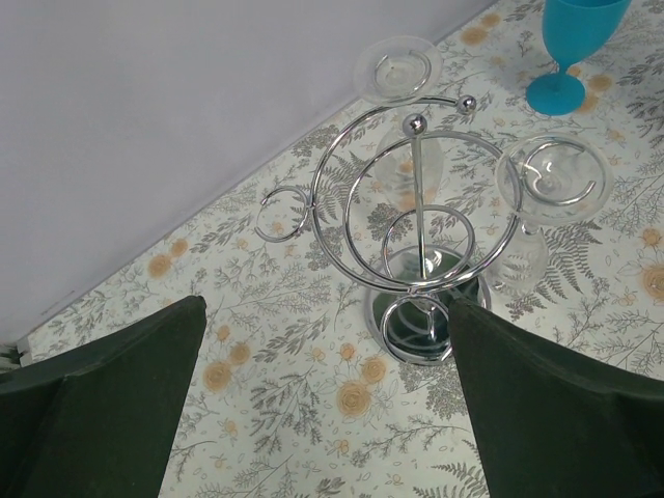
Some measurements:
Query: What is the distance between the camera and the point at (40, 222)? Use mm. Answer in a sentence.
Result: It's about 511 millimeters away.
Query: Quick one: depth of the point at (246, 52)? Use mm. Tell me briefly.
Result: Somewhere near 498 millimeters.
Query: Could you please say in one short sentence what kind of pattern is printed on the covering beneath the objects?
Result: It has a print of dark fern-like leaves and sprigs with yellowish-orange flowers.
Query: Guess how far the point at (520, 381) is from the lens. Use mm. Tell me briefly.
Result: Approximately 94 millimeters.
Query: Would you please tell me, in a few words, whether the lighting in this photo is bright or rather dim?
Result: Rather dim and muted
Query: Which one is closer up, the rack at (409, 312) or the point at (560, 387)? Answer in a sentence.
Result: It's the point at (560, 387).
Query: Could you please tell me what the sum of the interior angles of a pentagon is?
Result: 540 degrees
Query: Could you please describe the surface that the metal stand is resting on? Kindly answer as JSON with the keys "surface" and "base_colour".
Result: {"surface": "flat surface with a printed botanical covering", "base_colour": "off-white"}
